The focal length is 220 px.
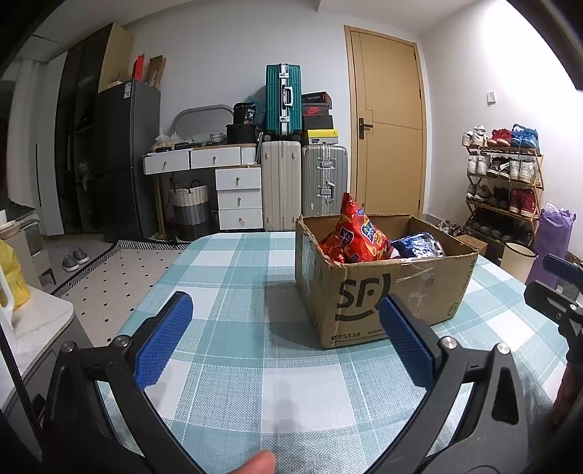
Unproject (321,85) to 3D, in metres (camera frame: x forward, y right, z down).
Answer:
(2.450, 0.453, -1.863)

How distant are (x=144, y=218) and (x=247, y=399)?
6.992ft

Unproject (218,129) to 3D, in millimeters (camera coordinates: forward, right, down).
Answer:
(2095, -708, -1048)

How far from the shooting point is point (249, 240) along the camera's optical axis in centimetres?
69.1

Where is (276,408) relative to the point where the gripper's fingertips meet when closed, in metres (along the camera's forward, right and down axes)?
(0.058, -0.011, 0.160)

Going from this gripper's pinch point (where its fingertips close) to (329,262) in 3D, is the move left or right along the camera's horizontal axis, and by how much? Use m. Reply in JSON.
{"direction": "right", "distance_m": 0.046}

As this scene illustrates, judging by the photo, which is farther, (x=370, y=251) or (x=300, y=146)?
(x=300, y=146)

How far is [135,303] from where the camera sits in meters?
1.186

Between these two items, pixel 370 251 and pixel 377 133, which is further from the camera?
pixel 377 133

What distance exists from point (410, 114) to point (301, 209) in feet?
7.771

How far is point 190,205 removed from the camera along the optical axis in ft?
7.122

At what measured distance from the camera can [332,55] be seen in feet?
7.610

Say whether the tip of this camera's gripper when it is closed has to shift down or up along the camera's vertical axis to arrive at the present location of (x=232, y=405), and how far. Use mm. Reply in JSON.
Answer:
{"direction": "down", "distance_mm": 160}

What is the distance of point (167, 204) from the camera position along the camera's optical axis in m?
2.319

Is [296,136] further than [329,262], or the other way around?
[296,136]

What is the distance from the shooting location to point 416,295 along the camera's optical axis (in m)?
0.248

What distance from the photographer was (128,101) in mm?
1364

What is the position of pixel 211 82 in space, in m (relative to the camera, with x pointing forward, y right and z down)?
(1.991, -0.828, -1.622)

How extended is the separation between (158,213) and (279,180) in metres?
1.320

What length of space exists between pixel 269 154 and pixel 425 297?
206.3 cm

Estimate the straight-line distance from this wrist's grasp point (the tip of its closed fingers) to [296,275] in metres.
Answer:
0.325

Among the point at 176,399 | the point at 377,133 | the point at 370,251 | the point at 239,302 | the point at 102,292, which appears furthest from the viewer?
the point at 377,133

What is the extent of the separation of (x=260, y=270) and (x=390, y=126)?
3196mm

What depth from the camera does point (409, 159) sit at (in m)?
2.945

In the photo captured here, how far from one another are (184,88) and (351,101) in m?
2.117

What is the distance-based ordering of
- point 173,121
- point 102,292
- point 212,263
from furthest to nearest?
1. point 173,121
2. point 102,292
3. point 212,263

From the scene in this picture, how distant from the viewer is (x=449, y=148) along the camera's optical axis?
2.456m
